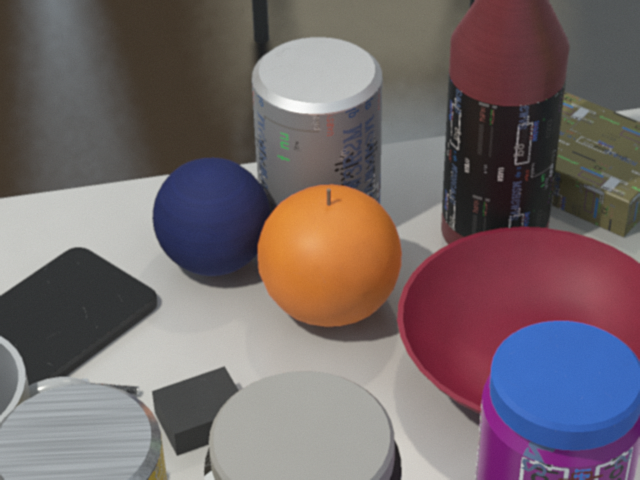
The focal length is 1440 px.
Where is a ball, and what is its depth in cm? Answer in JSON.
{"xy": [210, 216], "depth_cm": 80.3}
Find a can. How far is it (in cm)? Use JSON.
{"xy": [317, 118], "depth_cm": 79.3}
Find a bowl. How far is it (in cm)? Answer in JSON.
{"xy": [509, 298], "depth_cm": 82.2}
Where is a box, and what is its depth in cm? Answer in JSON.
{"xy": [598, 166], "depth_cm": 87.7}
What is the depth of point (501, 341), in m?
0.800
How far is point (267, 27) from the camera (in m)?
2.544
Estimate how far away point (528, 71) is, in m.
0.766
